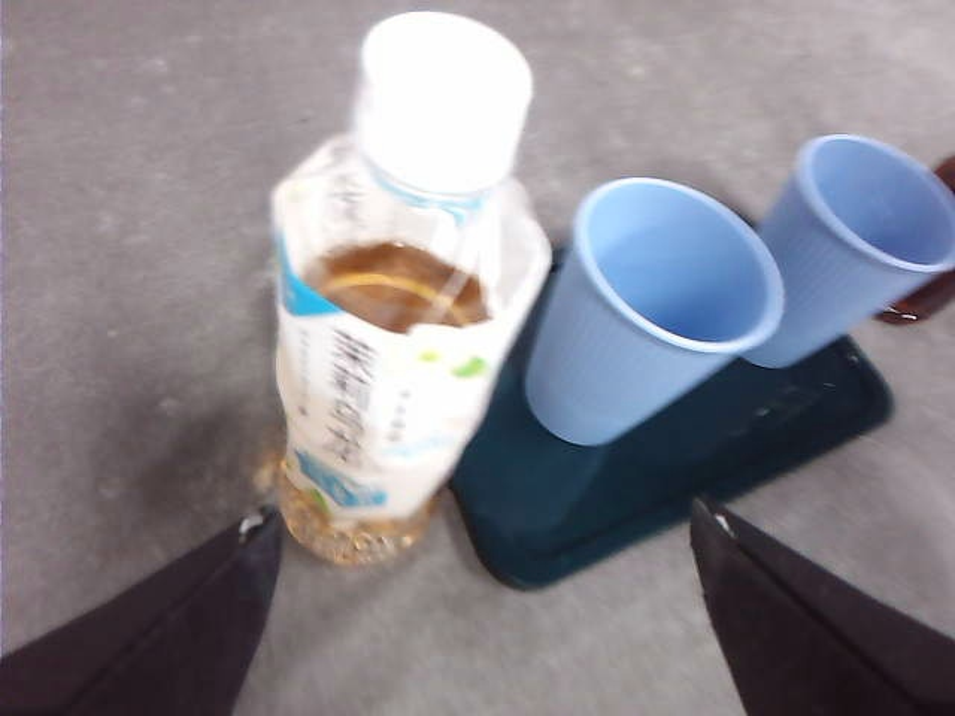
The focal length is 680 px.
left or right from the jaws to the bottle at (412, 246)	left
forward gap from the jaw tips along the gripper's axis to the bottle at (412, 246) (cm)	3.5
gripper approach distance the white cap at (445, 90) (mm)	25
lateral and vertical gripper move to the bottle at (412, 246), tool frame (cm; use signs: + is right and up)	[-1.7, 4.4]
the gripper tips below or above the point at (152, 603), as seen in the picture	above
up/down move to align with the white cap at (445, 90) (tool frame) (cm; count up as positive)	7.3
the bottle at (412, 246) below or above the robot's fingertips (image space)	above
